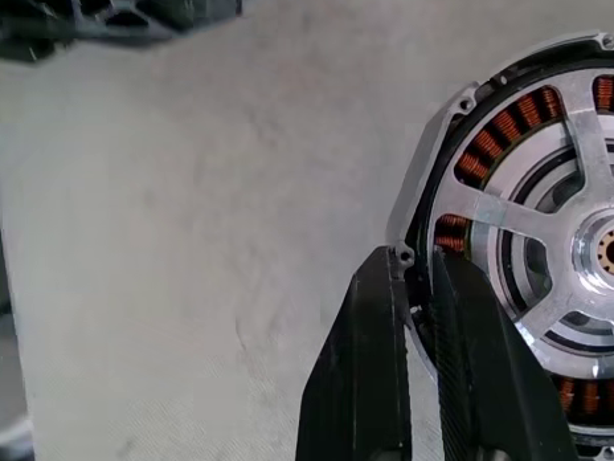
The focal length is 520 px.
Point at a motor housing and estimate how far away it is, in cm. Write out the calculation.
Location: (600, 255)
Endpoints: (587, 33), (587, 459)
Apparent size = 459 − 33 = 426 px
True size ≈ 8.0 cm
Depth = focal length × true size ÷ apparent size = 520 × 8.0 ÷ 426 = 9.8 cm
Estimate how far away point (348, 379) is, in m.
0.067
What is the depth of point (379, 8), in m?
0.203
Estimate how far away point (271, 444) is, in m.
0.165
